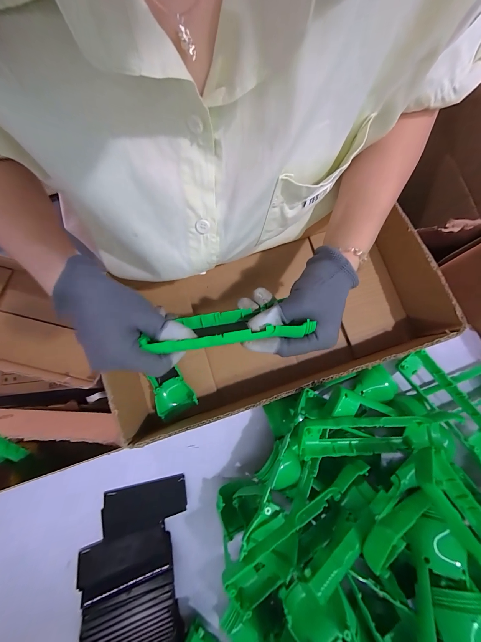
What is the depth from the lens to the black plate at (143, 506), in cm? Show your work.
Edges: (101, 517), (186, 497)
Physical size across the view ≈ 9.9 cm
Apparent size = √((186 − 101)² + (517 − 497)²) = 87 px
Focal length ≈ 250 px
Distance = focal length × physical size ÷ apparent size = 250 × 9.9 ÷ 87 = 28.4 cm
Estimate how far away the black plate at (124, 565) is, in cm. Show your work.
Edges: (76, 582), (171, 541)
Physical size across the view ≈ 10.9 cm
Apparent size = √((171 − 76)² + (582 − 541)²) = 103 px
Distance = focal length × physical size ÷ apparent size = 250 × 10.9 ÷ 103 = 26.5 cm
